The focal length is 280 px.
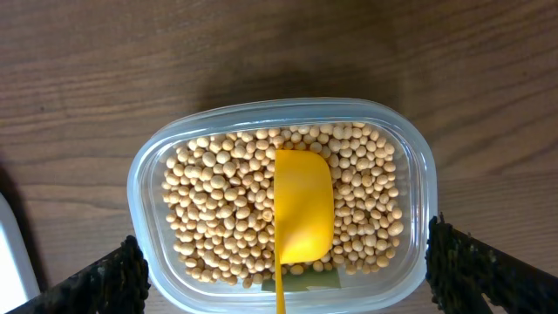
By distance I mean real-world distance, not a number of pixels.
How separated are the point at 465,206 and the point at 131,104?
0.875 feet

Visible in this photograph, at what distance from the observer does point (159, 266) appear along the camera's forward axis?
0.163m

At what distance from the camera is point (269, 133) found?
155mm

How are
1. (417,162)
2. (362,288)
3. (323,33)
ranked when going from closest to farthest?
(417,162) < (362,288) < (323,33)

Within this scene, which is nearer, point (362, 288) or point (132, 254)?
point (132, 254)

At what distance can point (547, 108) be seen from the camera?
0.639 feet

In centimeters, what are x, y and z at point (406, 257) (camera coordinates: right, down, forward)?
(7.4, 5.8, 15.9)

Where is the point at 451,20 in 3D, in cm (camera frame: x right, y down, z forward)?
(11.6, -8.9, 18.5)

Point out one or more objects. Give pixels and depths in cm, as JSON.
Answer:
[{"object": "yellow scoop", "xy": [304, 205], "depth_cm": 14.8}, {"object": "beans", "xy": [219, 209], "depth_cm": 16.3}]

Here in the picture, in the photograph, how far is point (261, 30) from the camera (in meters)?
0.195

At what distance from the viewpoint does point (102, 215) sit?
0.238 metres

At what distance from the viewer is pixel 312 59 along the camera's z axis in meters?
0.197

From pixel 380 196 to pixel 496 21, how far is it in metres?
0.142

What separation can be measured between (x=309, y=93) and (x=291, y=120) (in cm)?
6.9

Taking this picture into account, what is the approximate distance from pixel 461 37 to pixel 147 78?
8.69 inches

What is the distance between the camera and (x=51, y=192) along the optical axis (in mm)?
236

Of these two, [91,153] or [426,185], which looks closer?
[426,185]

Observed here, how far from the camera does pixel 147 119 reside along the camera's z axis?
215 millimetres
